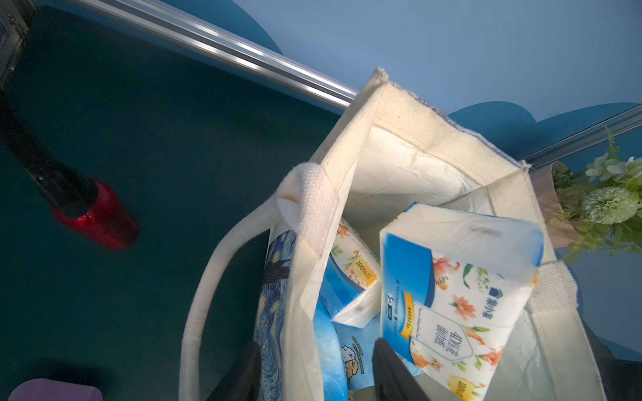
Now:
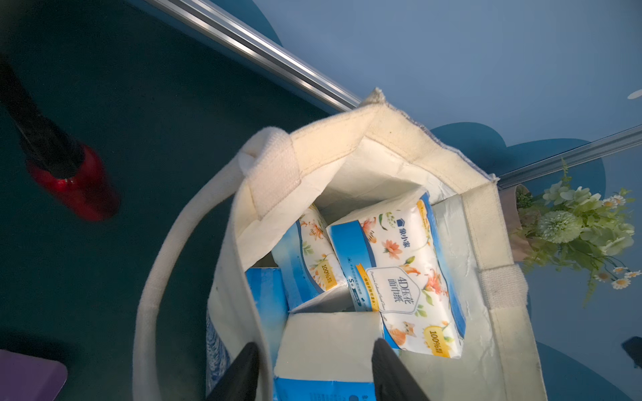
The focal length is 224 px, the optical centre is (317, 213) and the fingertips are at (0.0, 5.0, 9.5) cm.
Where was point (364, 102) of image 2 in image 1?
[368, 88]
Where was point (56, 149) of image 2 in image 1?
[67, 190]
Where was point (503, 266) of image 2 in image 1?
[543, 263]
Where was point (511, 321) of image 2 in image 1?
[558, 326]
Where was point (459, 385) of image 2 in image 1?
[501, 396]
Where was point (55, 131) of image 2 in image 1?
[64, 173]
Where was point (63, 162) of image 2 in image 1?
[75, 202]
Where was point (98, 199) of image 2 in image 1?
[118, 228]
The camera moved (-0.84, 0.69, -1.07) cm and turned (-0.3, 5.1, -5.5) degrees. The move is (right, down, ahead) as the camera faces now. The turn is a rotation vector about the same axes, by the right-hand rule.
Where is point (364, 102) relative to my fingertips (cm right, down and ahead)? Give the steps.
Match in image 1: (368, 88)
Lens distortion: small
Corrected for the turn = (368, 88) rotated by (0.3, -5.1, 5.5) degrees = (359, 93)
Shift in y = 93 - 102 = -9 px, too small to triangulate
Estimated depth ≈ 15.4 cm
Right of the camera ≈ 3.2 cm
Down from the camera ≈ -7.2 cm
From the fingertips = (right, down, depth) - fingertips = (3.2, -7.2, 15.4) - (0.0, 5.0, 9.5) = (3.2, -12.2, 5.9) cm
Between the fingers? no
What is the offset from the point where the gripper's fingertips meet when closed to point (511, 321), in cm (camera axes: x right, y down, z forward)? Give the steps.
Match in image 1: (558, 326)
Lens distortion: small, but non-square pixels can throw off triangulation
Estimated depth ≈ 21.7 cm
Right of the camera ≈ 18.8 cm
Down from the camera ≈ 9.7 cm
From the fingertips = (right, down, depth) - fingertips = (18.8, 9.7, 21.7) - (0.0, 5.0, 9.5) = (18.8, 4.7, 12.2) cm
Between the fingers? no
